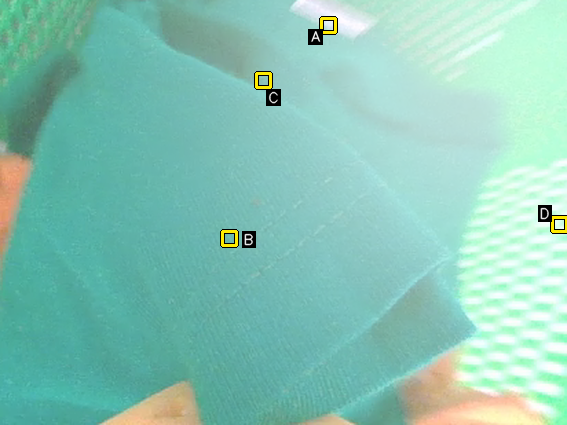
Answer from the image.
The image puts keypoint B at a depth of 9.6 centimeters.
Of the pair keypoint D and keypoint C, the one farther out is keypoint D.
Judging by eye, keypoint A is 21.6 centimeters from the camera.
